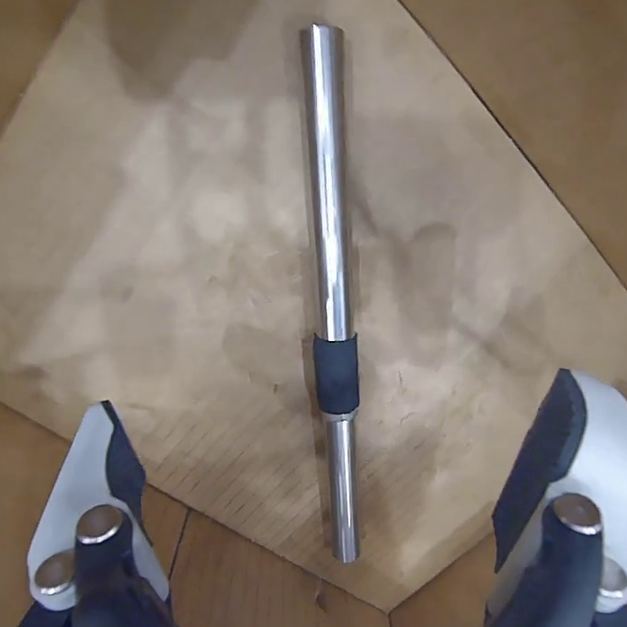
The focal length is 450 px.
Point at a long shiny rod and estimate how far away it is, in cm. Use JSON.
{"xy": [322, 45], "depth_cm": 13.5}
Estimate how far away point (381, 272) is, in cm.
17.9
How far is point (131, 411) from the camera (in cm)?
19.4
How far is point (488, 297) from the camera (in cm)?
18.8
